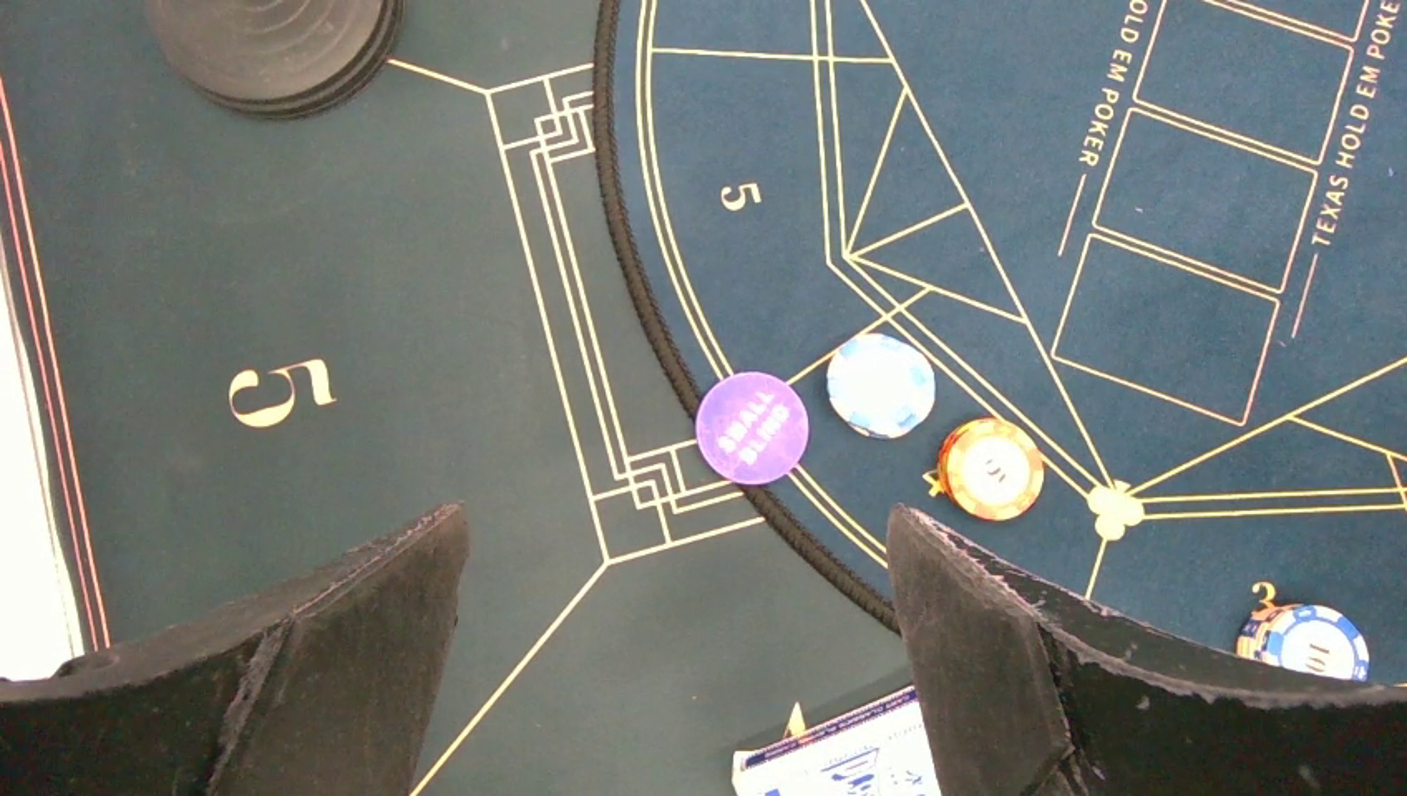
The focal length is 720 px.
(1) camera frame is x forward, y right, z down. where is the purple-blue disc, in centimeters?
Solution: (30.0, 1.4, 0.9)
(2) Tell me the x, y and z of the chip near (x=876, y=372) as seen from the camera, in centimeters, with x forward, y right, z down.
Solution: (29.5, 6.7, -1.3)
